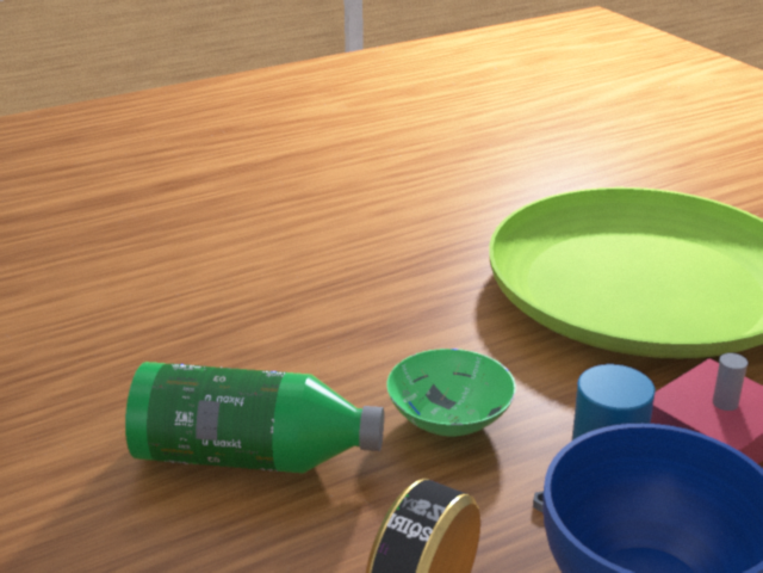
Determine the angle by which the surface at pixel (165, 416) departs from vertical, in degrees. 34°
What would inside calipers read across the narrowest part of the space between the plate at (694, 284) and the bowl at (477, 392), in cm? 8 cm
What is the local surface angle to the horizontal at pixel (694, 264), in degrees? 0°
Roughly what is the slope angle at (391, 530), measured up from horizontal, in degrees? 32°
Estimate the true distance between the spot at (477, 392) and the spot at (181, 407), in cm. 22 cm
